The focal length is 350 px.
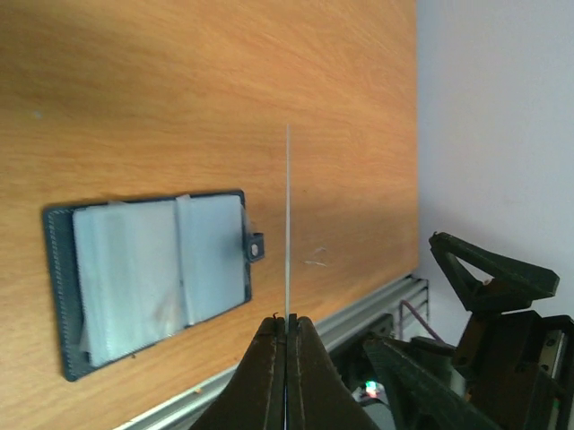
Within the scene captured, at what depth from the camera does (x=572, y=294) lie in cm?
58.4

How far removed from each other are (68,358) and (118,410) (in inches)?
2.27

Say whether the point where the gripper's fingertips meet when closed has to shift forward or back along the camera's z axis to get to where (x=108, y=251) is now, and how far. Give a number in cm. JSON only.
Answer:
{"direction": "forward", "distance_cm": 12.0}

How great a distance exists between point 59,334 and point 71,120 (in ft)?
0.412

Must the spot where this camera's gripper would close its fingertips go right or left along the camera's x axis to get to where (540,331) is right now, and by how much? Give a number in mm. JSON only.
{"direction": "right", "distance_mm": 167}

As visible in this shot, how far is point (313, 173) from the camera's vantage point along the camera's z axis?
0.407 m

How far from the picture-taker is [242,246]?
1.006ft

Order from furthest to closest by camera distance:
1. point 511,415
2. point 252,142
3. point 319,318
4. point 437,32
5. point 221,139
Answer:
point 437,32, point 319,318, point 252,142, point 221,139, point 511,415

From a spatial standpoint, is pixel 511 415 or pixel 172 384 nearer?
pixel 511 415

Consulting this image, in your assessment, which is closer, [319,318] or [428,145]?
[319,318]

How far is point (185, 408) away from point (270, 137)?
249mm

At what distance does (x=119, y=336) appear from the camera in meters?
0.221

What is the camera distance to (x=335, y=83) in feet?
1.462

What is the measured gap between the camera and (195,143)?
278 mm

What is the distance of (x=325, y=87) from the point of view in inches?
16.79

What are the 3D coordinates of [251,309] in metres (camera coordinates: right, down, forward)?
(-0.031, 0.091, 0.330)

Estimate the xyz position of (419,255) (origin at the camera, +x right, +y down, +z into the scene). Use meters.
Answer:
(0.274, 0.088, 0.711)

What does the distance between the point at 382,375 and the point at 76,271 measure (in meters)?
0.189

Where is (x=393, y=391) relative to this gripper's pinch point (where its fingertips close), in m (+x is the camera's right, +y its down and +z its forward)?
(0.063, 0.070, 0.107)

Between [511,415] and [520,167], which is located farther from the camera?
[520,167]

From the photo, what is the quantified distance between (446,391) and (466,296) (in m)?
0.103

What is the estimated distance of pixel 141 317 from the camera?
23.2 centimetres

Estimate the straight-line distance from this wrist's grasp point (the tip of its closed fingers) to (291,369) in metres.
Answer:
0.028

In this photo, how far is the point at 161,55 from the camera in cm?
25.4

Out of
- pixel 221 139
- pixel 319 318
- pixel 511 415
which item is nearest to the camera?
pixel 511 415

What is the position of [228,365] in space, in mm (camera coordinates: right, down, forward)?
(-49, 136, 309)

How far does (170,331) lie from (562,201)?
655 mm
